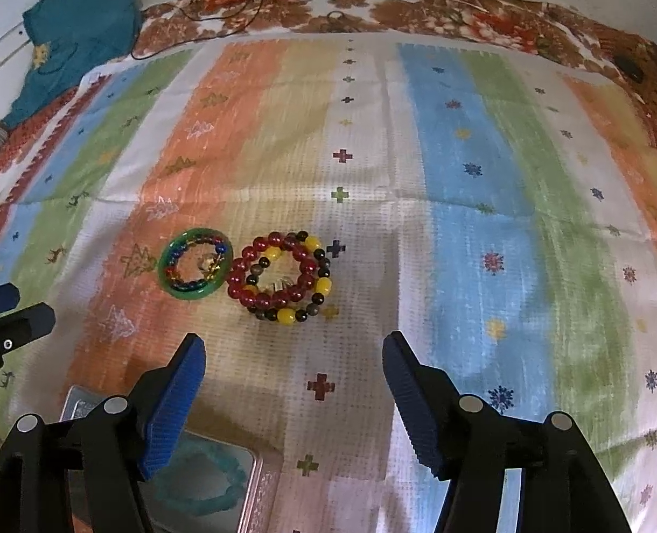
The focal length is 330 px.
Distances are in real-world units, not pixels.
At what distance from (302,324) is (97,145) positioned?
17.01 inches

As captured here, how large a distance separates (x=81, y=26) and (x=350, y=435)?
3.620 feet

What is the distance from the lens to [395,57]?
45.8 centimetres

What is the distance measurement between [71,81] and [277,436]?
35.37 inches

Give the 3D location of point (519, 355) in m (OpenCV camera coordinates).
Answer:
(0.155, 0.071, 0.229)

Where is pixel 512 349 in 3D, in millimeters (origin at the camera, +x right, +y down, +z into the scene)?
(149, 67, 232)

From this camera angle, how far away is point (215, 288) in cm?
27.4

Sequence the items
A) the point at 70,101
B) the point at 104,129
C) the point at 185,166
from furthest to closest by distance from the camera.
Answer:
the point at 70,101 > the point at 104,129 > the point at 185,166

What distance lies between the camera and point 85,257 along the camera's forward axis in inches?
11.49

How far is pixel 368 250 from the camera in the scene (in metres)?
0.279

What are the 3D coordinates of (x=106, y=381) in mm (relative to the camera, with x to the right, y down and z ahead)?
(-189, 102, 226)

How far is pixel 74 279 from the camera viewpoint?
0.277 meters

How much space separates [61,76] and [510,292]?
0.996 m

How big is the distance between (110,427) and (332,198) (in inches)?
10.78

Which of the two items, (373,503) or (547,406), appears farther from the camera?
(547,406)

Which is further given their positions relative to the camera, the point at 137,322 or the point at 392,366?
the point at 137,322

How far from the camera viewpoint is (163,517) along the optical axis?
17.1cm

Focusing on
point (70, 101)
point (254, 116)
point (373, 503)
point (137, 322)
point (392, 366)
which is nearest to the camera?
point (392, 366)

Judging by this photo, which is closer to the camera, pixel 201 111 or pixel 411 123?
pixel 411 123

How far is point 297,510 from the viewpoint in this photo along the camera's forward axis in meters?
0.177

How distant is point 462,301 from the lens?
0.253 metres

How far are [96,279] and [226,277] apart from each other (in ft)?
0.478

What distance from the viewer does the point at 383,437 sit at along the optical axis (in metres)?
0.198
